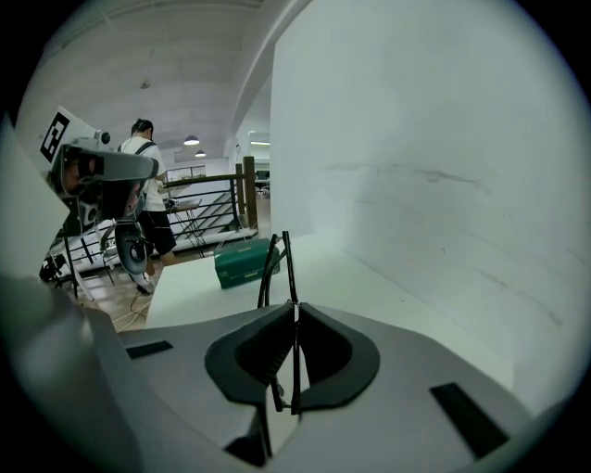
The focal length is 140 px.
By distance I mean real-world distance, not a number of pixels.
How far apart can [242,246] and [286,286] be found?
148mm

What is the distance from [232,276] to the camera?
0.306 meters

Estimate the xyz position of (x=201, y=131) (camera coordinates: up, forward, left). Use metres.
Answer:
(3.467, 3.448, 3.128)

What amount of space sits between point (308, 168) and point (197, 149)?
5.582 metres

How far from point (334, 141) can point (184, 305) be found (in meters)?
0.642

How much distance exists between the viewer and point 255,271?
13.12 inches

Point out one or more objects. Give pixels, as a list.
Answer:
- person (149, 198)
- glasses (292, 268)

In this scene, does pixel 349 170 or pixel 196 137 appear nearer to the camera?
pixel 349 170

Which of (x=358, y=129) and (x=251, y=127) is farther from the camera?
(x=251, y=127)

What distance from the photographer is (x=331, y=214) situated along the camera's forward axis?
52.1 cm

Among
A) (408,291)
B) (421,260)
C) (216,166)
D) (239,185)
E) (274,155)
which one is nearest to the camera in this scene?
(421,260)

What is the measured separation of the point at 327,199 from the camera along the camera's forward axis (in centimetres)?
52.1

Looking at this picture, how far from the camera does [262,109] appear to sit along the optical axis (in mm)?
2970

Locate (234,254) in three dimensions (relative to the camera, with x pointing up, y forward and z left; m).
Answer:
(-0.042, 0.309, 0.141)

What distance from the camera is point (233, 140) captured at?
353.9 cm

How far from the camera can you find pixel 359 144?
343 mm

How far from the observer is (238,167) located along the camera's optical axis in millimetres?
2662

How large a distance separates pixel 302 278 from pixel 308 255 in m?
0.115
